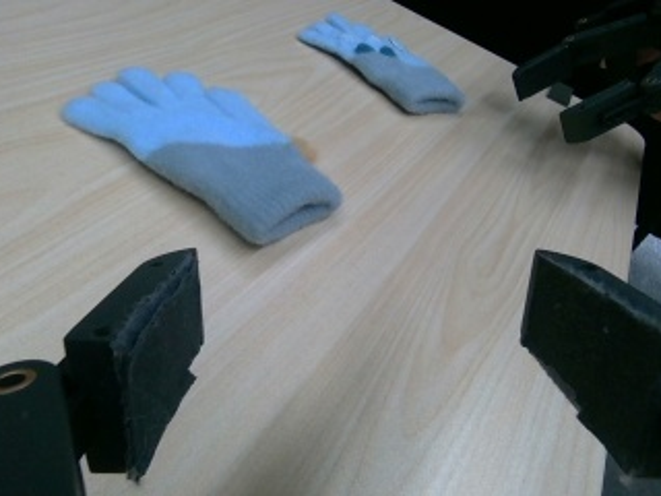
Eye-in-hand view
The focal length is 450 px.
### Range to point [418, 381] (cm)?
16.8

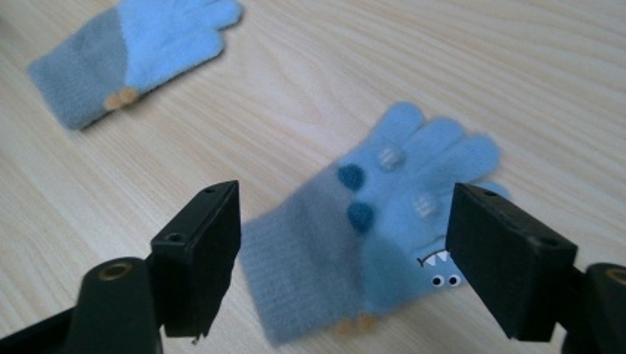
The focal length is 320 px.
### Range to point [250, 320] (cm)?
15.0

